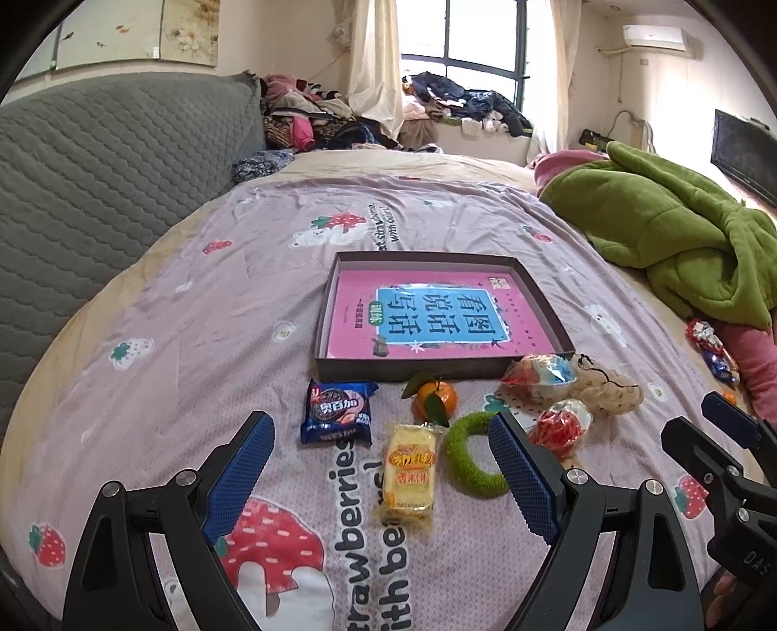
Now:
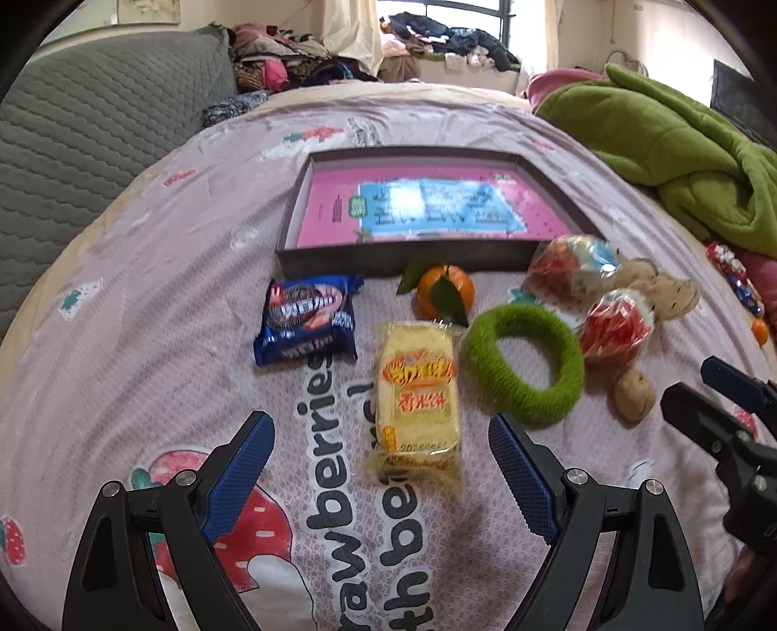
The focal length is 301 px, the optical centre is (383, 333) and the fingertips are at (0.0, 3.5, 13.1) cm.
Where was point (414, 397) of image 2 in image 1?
[407, 475]
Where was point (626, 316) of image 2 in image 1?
[564, 423]
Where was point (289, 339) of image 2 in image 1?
[326, 429]
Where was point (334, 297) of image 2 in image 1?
[358, 400]
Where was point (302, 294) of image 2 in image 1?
[335, 396]
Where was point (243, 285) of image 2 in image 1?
[286, 377]
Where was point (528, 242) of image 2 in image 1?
[504, 358]
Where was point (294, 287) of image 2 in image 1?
[328, 390]
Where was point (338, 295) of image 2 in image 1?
[361, 399]
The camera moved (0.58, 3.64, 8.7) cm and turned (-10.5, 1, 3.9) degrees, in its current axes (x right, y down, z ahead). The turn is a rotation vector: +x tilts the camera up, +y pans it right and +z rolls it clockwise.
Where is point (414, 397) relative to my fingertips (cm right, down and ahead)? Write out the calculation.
Same point in image 1: (407, 475)
Lens distortion: too large to triangulate
Depth by eye ~ 13.7 cm
Right of the camera = (x - centre x) * depth / focal length = (414 - 383) * 13.7 / 301 = 1.4 cm
Down from the camera = (y - centre y) * depth / focal length = (397 - 333) * 13.7 / 301 = 2.9 cm
From the fingertips = (right, down, depth) - fingertips = (1.4, 2.9, 13.7) - (0.0, 3.5, 13.1) = (1.4, -0.6, 0.6) cm
Between the fingers? maybe
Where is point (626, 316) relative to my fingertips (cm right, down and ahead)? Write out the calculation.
Same point in image 1: (564, 423)
Lens distortion: too large to triangulate
Depth by eye ~ 13.7 cm
Right of the camera ~ 14.6 cm
Down from the camera ~ -1.0 cm
From the fingertips = (right, down, depth) - fingertips = (14.6, -1.0, 13.7) - (0.0, 3.5, 13.1) = (14.6, -4.5, 0.6) cm
Between the fingers? no
